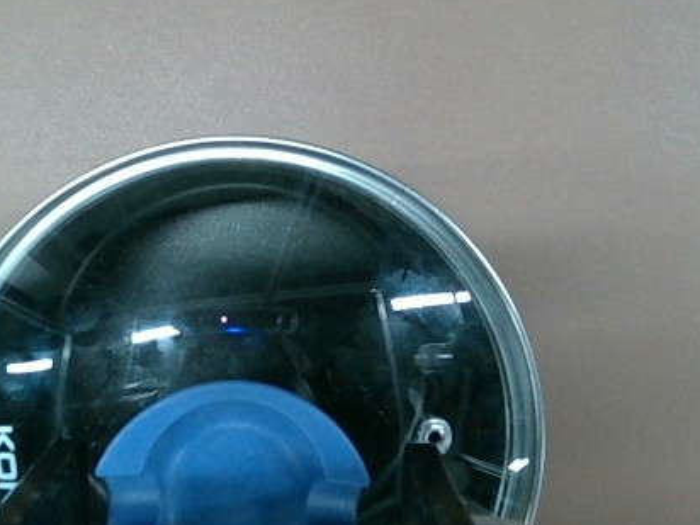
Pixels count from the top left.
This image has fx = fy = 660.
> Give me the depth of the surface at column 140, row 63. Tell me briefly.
25.1 centimeters.
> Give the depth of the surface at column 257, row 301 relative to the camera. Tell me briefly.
Somewhere near 18.7 centimeters.
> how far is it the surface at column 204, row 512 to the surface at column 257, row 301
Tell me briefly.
~6.3 centimeters
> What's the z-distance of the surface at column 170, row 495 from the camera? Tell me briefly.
Looks like 13.9 centimeters.
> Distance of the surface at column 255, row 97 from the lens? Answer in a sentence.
It's about 25.9 centimeters away.
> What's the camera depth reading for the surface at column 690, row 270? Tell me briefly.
Approximately 29.2 centimeters.
